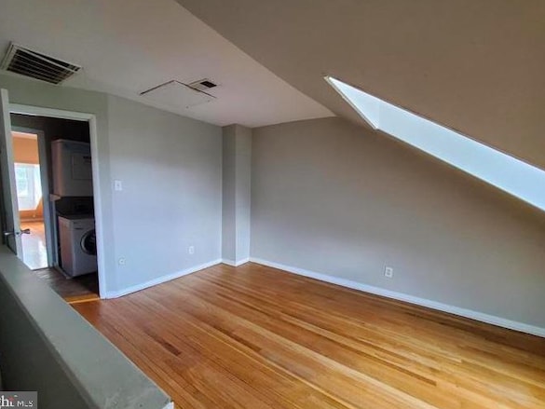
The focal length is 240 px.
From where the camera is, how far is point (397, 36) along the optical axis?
912 millimetres

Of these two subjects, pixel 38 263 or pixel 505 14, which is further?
pixel 38 263

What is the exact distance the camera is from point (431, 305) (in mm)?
2795

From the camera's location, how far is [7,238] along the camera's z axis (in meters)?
1.75

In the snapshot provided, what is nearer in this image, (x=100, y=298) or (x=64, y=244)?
(x=100, y=298)

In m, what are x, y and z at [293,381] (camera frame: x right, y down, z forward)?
(0.15, 1.23, 1.67)

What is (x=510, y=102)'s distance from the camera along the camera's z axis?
0.98 m

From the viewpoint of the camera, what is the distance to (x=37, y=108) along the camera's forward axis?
2132mm

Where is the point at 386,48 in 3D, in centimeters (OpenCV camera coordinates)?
(48, -66, 101)

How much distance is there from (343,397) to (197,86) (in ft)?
8.90

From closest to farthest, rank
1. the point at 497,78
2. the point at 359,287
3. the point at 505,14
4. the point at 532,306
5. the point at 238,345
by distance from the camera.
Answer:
1. the point at 505,14
2. the point at 497,78
3. the point at 238,345
4. the point at 532,306
5. the point at 359,287

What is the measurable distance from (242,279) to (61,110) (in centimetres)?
282

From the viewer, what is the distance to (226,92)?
7.72 ft

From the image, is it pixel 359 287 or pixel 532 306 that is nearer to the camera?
pixel 532 306

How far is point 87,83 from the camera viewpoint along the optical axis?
87.4 inches

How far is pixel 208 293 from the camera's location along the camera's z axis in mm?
2940

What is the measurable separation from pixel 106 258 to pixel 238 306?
1.59 metres

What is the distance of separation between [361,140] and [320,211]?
111cm

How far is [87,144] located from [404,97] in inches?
168

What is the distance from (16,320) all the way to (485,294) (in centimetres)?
373

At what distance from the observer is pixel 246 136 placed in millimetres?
3927

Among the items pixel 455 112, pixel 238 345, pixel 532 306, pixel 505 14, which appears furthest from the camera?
pixel 532 306

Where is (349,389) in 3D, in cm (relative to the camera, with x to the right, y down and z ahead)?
(52, 125, 163)
